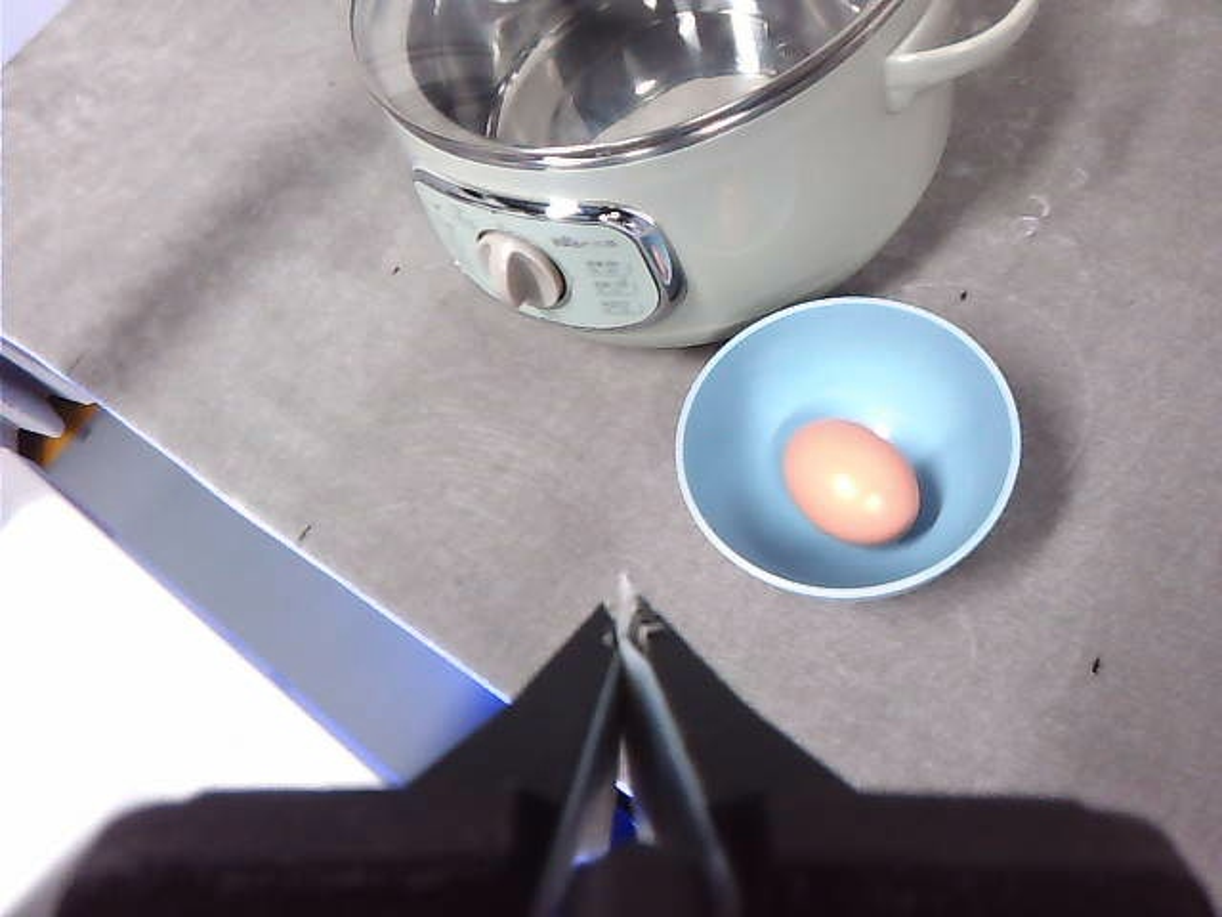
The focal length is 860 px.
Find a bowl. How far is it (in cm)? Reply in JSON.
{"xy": [884, 363], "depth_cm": 35.0}
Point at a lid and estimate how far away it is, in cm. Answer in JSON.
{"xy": [531, 85], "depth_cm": 43.9}
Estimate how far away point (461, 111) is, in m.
0.392
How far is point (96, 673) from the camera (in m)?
0.426
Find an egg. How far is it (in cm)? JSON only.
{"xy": [850, 482], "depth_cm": 32.1}
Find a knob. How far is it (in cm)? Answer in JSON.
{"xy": [524, 277], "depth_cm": 34.7}
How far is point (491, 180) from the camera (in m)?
0.321
